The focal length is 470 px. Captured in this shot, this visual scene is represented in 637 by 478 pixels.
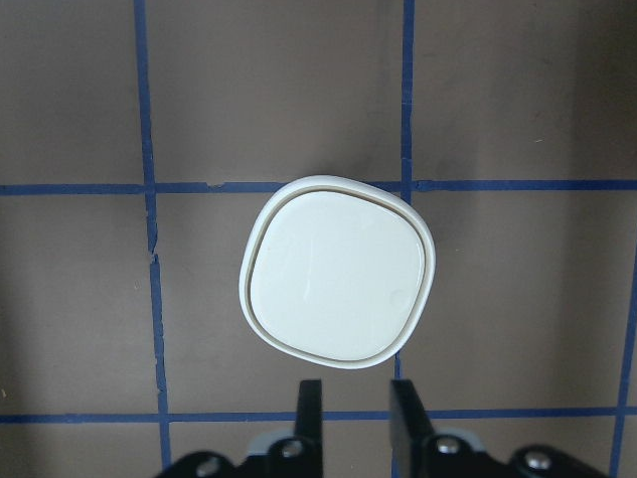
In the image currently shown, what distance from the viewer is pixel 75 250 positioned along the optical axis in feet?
1.492

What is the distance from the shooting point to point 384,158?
0.440 meters

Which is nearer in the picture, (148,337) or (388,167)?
(388,167)

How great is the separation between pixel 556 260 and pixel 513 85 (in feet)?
0.578

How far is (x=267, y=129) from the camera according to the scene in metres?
0.434

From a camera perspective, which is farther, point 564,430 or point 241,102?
point 564,430

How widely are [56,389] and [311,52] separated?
42.4cm

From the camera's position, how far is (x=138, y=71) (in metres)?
0.422

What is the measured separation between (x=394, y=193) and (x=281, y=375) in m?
0.218

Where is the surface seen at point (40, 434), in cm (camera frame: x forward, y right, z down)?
(49.3, -29.3, 20.6)

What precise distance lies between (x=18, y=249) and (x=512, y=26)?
0.512 m

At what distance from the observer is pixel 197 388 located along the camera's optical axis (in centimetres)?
48.3

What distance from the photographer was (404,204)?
12.41 inches

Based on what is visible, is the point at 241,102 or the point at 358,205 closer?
the point at 358,205

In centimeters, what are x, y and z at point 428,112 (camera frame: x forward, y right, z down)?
(43.3, 10.3, -11.9)

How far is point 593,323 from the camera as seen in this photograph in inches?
18.55

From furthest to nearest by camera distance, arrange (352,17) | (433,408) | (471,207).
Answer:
(433,408) → (471,207) → (352,17)

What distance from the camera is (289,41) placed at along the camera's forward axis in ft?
1.378

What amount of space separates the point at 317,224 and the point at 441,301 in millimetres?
212

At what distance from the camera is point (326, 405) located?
0.486m

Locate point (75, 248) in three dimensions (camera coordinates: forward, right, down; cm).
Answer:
(45.4, -23.5, 0.9)

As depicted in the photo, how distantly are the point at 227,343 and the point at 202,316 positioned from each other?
0.038 m

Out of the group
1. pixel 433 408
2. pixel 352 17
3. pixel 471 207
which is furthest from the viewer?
pixel 433 408
